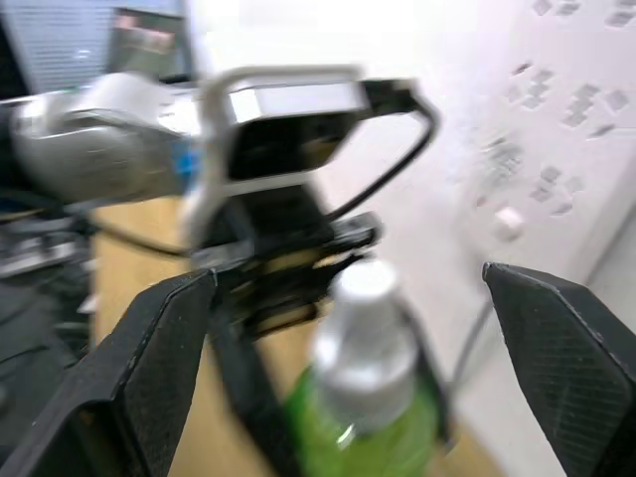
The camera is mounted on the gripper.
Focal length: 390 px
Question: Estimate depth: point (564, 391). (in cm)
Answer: Approximately 7.1 centimeters.

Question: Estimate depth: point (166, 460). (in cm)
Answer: Approximately 7.0 centimeters.

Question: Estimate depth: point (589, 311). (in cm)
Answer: Approximately 7.0 centimeters.

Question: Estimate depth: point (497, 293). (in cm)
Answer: Approximately 10.0 centimeters.

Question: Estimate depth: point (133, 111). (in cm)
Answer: Approximately 21.4 centimeters.

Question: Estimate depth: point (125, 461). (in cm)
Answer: Approximately 6.2 centimeters.

